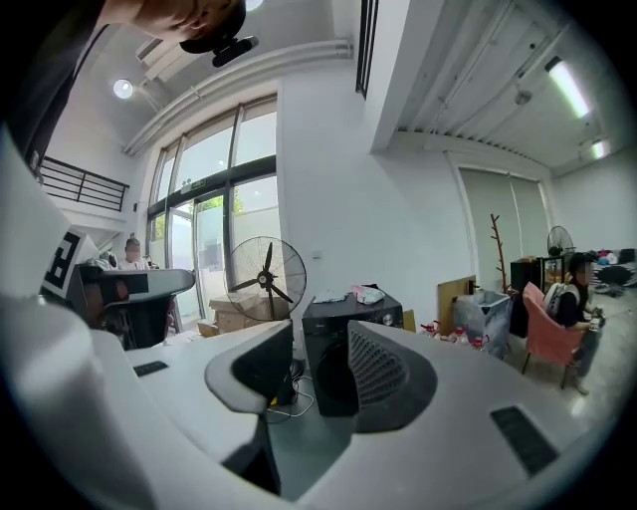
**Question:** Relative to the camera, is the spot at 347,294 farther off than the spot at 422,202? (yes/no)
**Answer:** no

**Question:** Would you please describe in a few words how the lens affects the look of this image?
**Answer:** Strong fisheye distortion with dark corners.

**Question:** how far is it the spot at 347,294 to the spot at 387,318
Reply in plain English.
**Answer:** approx 0.6 m

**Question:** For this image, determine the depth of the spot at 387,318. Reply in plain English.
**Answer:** Approximately 0.9 m.

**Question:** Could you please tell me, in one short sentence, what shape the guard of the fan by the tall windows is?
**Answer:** The fan's guard is round.

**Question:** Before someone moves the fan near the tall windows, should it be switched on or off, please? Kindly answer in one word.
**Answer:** Off

